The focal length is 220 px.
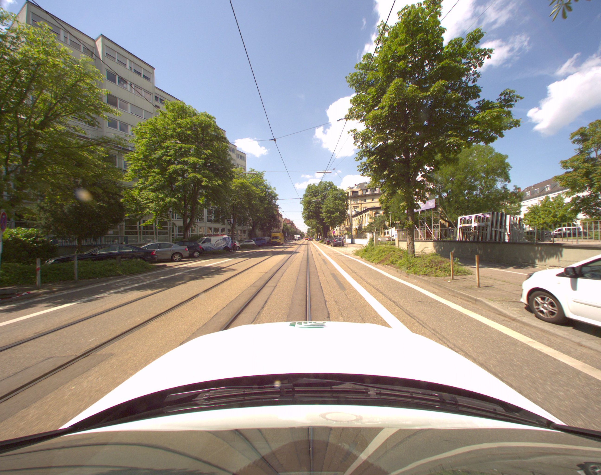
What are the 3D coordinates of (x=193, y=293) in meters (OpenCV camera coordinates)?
(-3.21, 1.61, 6.46)

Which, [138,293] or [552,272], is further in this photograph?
[138,293]

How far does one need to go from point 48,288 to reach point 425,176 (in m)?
15.3

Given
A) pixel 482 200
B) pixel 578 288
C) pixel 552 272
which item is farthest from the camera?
pixel 482 200

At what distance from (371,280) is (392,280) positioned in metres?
0.72

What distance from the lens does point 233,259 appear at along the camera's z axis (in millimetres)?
17389

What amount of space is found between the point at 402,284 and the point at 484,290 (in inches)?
79.9

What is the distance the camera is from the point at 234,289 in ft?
22.2

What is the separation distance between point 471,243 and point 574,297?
9908mm

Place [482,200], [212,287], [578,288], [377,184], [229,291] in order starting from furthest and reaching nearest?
[482,200] → [377,184] → [212,287] → [229,291] → [578,288]

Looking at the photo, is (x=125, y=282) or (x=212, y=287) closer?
(x=212, y=287)

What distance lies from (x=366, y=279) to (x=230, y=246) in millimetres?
21945

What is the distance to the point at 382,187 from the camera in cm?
1215

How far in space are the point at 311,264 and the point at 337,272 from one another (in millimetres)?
2901

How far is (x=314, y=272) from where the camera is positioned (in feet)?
31.6

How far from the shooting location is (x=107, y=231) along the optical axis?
16.8 meters

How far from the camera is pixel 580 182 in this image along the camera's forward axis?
26924 mm

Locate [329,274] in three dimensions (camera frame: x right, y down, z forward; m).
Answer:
(1.00, 1.54, 9.19)

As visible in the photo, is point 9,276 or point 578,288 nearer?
point 578,288

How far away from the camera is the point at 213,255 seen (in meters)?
21.9

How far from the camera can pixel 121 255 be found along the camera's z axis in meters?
12.4

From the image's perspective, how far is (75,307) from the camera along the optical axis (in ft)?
17.6

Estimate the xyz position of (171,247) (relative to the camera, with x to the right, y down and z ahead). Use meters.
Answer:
(-9.55, 0.82, 16.19)
